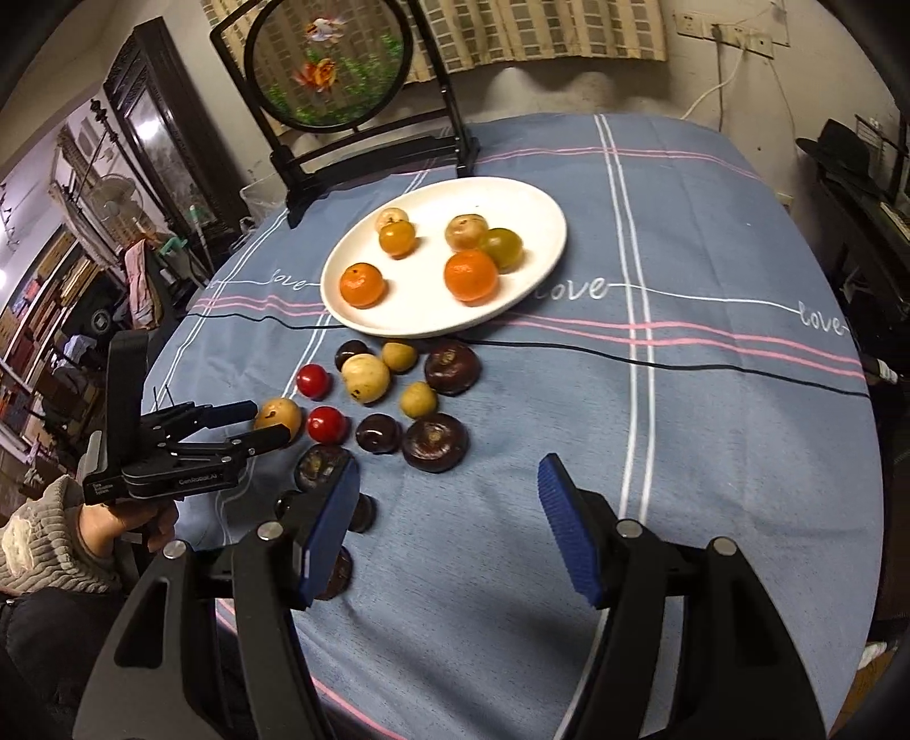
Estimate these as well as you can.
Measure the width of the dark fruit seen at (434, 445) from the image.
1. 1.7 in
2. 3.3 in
1.

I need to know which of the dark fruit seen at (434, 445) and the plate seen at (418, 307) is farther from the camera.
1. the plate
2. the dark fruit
1.

